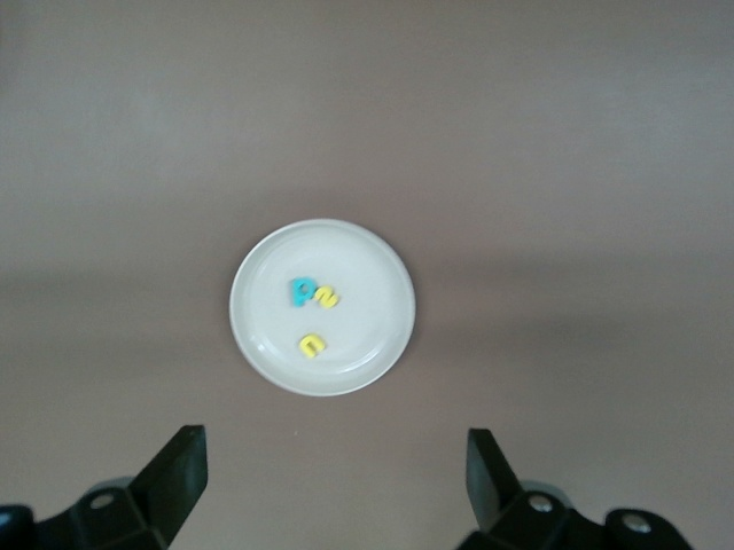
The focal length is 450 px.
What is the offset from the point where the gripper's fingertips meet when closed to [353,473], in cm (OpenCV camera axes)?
(-0.9, 18.7, 39.0)

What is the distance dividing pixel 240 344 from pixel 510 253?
317 millimetres

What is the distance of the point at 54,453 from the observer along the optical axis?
1.770 ft

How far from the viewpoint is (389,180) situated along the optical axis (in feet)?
1.566

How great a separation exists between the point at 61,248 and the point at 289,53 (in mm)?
327

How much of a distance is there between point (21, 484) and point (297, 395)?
0.367 m

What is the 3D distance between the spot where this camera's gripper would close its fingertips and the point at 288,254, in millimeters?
341

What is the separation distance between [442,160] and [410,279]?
13.3 centimetres

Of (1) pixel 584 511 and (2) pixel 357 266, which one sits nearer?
(2) pixel 357 266

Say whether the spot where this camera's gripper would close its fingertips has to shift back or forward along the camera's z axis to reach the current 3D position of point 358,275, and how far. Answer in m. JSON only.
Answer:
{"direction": "forward", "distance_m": 0.329}

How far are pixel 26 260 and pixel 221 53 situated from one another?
314 millimetres

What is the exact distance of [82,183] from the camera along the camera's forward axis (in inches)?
18.58

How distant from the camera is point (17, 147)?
1.517 feet

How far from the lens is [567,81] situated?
0.459 metres

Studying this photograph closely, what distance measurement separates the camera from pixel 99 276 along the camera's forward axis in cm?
49.4

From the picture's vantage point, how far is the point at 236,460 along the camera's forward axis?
0.547m

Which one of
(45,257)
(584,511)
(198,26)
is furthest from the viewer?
(584,511)

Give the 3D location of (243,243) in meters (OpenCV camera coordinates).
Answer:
(-0.139, -0.037, 0.489)

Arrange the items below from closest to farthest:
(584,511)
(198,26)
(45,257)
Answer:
1. (198,26)
2. (45,257)
3. (584,511)

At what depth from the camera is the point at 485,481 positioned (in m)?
0.123

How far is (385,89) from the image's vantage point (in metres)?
0.458

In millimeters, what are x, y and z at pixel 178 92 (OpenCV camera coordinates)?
(-197, -191, 454)

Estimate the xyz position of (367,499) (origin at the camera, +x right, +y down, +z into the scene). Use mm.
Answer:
(-3, 283, 562)

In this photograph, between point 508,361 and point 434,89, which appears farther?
point 508,361

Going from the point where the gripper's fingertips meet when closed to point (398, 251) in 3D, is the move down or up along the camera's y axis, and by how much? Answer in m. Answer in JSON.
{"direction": "up", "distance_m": 0.088}

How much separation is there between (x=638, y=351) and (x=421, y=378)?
0.856 feet

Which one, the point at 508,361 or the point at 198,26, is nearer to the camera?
the point at 198,26
